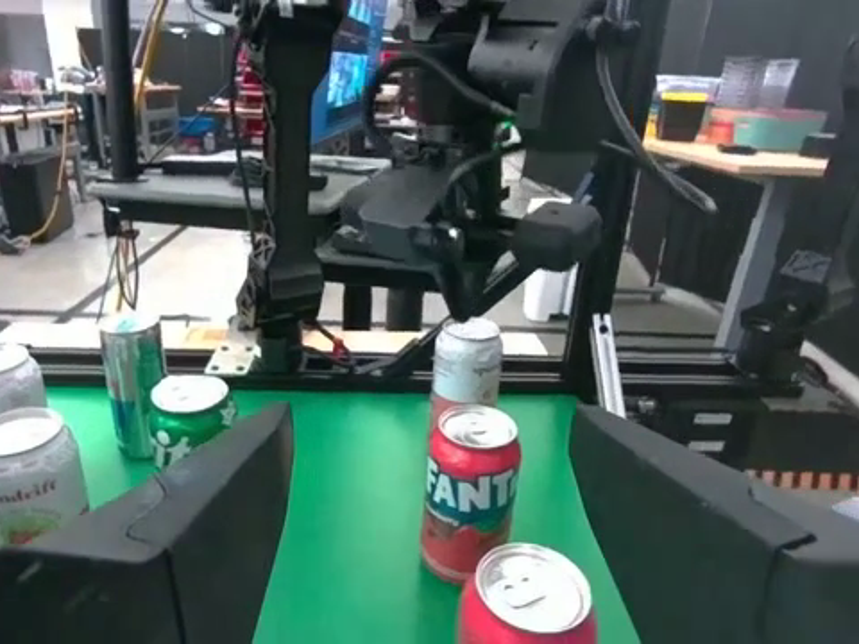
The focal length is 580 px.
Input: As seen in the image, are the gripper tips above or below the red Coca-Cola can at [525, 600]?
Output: Above
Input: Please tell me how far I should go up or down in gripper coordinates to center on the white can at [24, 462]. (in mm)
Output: Down: 148 mm
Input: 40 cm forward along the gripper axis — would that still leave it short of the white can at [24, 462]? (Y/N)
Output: N
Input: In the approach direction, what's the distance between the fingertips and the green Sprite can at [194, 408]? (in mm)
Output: 270 mm
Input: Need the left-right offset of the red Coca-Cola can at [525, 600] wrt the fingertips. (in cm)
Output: Right: 6 cm
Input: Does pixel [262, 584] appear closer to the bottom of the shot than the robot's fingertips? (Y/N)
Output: Y
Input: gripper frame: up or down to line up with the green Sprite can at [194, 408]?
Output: Down
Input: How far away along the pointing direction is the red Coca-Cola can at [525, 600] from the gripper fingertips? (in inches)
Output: 5 in
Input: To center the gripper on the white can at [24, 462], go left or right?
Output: Left
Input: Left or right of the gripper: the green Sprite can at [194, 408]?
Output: Left
